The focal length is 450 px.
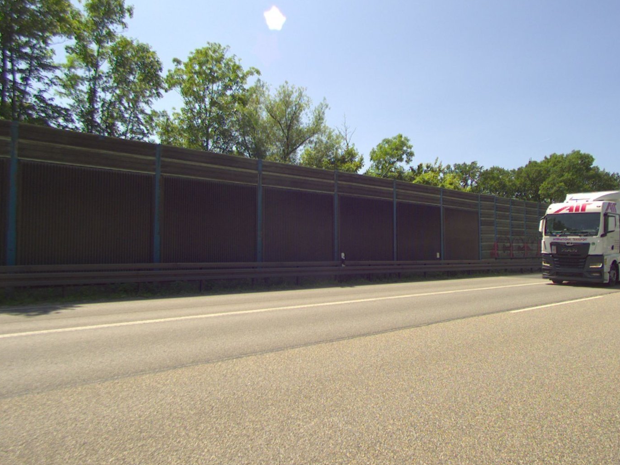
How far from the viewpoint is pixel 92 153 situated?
14.1 meters

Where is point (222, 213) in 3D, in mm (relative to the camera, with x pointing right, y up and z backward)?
(-3215, 665, -16640)

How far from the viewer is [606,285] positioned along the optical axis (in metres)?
18.2

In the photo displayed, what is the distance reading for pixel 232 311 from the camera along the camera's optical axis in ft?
34.0

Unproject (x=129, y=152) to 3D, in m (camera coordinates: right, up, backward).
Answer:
(-5.83, 2.47, -14.76)

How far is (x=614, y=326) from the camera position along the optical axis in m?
8.41

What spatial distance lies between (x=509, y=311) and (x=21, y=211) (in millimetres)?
13161

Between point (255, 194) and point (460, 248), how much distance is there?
14.0m

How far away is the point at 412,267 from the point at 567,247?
21.7ft

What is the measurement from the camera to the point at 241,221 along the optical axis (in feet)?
56.1

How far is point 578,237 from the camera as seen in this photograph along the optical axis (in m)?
18.2

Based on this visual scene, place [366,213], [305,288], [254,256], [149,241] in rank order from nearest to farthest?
[149,241] < [305,288] < [254,256] < [366,213]

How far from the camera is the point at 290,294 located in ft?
46.1

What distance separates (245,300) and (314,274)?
5432mm

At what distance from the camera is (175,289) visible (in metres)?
14.4

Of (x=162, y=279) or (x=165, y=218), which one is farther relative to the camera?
(x=165, y=218)

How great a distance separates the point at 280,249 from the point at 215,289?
3791mm

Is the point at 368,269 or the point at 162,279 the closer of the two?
the point at 162,279

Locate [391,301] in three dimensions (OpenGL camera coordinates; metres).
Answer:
(2.27, -1.83, -12.39)

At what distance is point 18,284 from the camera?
37.9 feet

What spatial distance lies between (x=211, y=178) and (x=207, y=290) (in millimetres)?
4094

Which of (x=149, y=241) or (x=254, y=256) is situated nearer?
(x=149, y=241)

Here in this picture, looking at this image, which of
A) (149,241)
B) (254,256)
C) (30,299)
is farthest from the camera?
(254,256)
